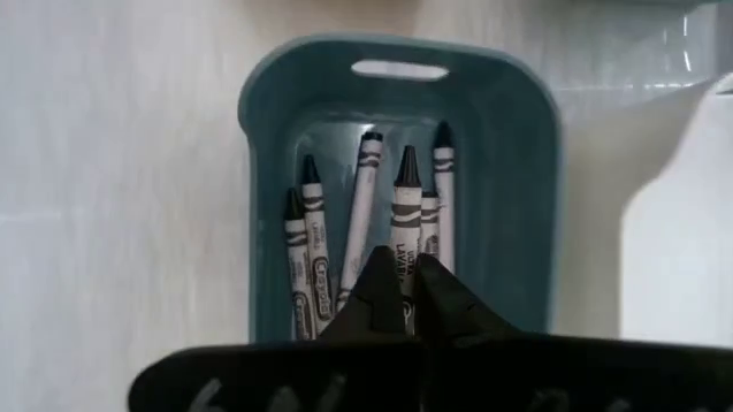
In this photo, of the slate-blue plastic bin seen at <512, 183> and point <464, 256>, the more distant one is point <464, 256>.
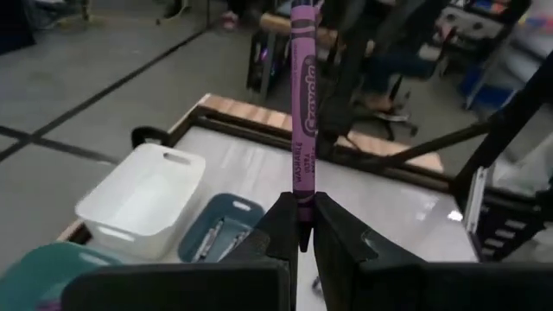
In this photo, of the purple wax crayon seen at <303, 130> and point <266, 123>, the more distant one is point <266, 123>.
